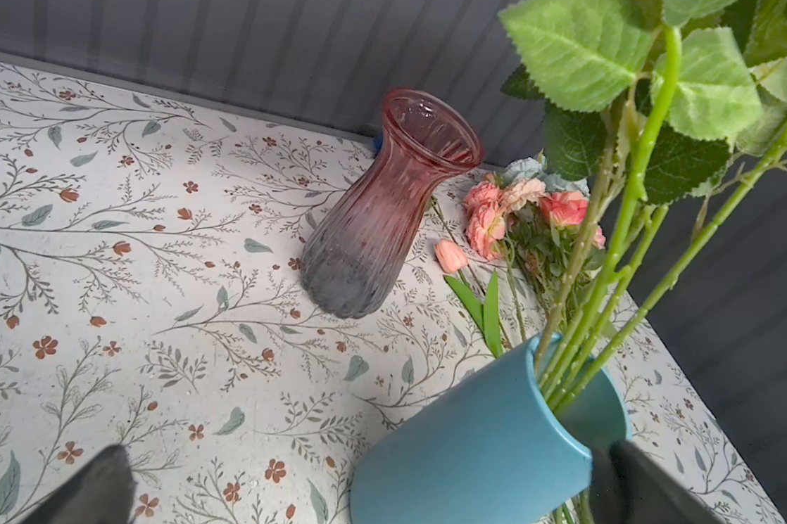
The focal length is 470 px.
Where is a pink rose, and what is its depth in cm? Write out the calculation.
Location: (488, 220)
Edge pixels: (477, 253), (494, 203)
Size in pixels = √((494 - 477)² + (253 - 203)²) = 53 px
Actual size ≈ 7.2 cm
Distance = focal length × actual size / size in pixels = 470 × 7.2 / 53 = 63.8 cm
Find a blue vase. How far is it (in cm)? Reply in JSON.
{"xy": [484, 463], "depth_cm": 27.1}
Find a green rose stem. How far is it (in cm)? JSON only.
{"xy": [784, 143], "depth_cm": 23.1}
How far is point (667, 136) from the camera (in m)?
0.196
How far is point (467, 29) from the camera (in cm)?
71.4
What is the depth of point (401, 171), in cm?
40.3
